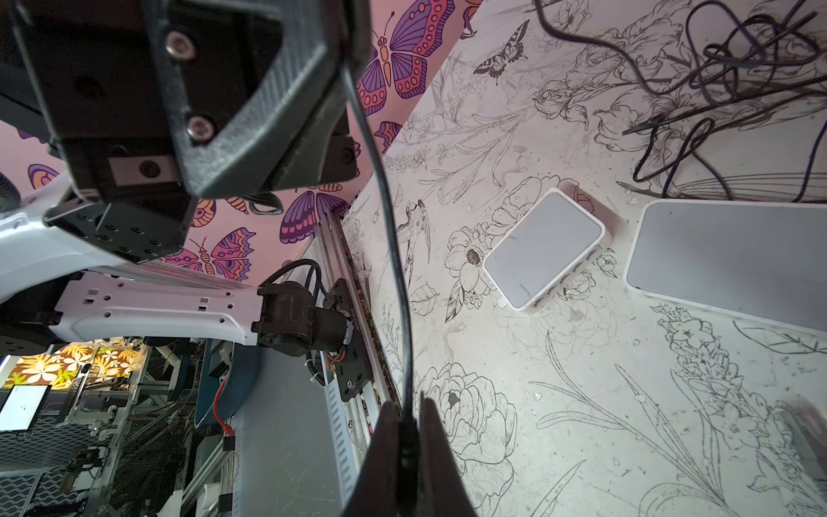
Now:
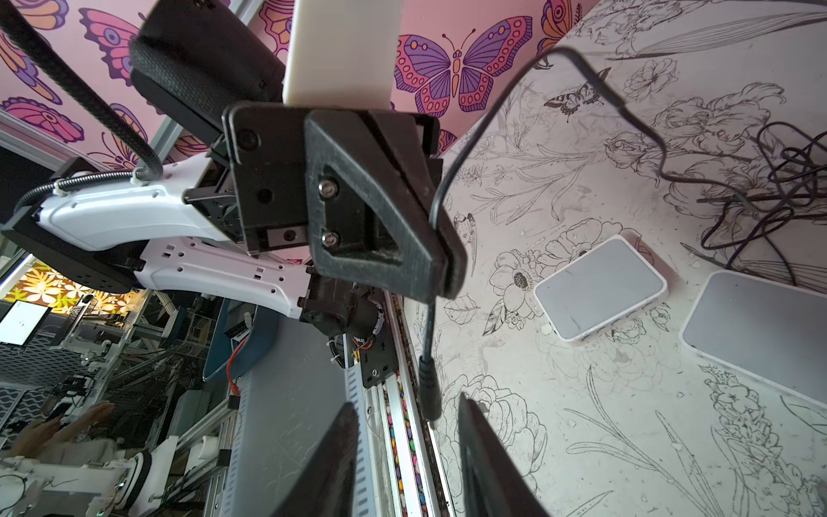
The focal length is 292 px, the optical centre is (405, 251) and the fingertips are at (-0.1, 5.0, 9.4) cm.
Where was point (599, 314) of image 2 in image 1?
[546, 274]
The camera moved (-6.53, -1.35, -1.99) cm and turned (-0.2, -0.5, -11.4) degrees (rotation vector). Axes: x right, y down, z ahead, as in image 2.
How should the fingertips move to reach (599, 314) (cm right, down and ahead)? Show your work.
Match in image 1: (546, 274)
Lens distortion: small
Without the rotation = (546, 274) rotated by (0.2, 0.5, 11.4) degrees = (542, 301)
Parallax in x = 542 - 599 = -57 px
Pixels from centre = 542 - 405 = 137 px
Depth = (focal length · move right - pixels from centre · move ahead) / parallax = (292 · (-6.53) - 137 · (-1.99)) / (-57) = (-1906.76 - (-272.63)) / (-57) = -1634.13 / (-57) = 28.7 cm
Right of the camera ≈ 19.1 cm
Down from the camera ≈ 5.8 cm
From the fingertips = (right, down, depth) - fingertips = (19.1, 5.8, 28.7) - (-0.1, 5.0, 9.4) = (19.2, 0.8, 19.3) cm
Is that point where the fingertips would close? no
